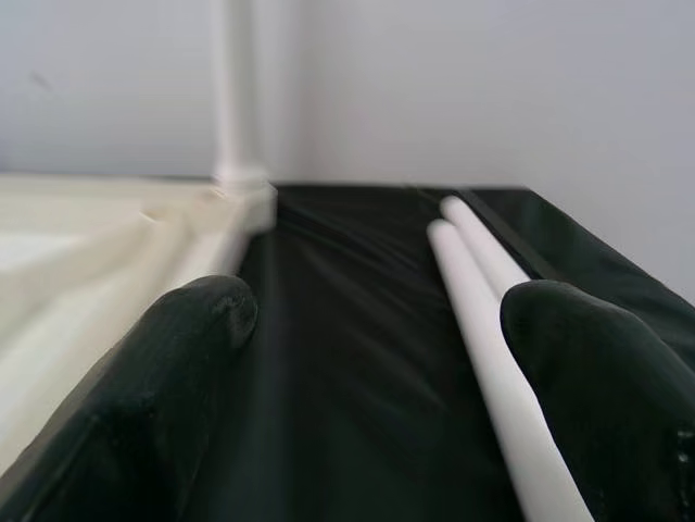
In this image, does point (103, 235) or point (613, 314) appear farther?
point (103, 235)

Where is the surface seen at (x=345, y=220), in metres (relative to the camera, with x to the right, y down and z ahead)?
(0.001, -0.034, 0.432)

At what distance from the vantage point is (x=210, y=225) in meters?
0.35

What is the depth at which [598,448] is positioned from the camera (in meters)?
0.07

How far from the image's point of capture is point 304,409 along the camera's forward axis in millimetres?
204

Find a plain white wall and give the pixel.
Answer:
[434,86]

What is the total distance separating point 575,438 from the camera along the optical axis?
7.2 cm

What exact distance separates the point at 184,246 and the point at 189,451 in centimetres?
27.4

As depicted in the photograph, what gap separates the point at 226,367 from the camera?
8.1 centimetres

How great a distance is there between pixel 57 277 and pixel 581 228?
1.510ft

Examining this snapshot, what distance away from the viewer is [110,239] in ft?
1.03

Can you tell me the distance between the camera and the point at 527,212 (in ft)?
1.57

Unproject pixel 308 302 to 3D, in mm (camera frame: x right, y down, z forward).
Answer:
(-24, 32, 293)

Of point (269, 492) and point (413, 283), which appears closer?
point (269, 492)

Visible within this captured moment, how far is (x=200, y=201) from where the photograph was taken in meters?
0.37

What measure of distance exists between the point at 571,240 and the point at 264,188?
0.29m

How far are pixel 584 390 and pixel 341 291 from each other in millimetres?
242

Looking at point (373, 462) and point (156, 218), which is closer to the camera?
point (373, 462)
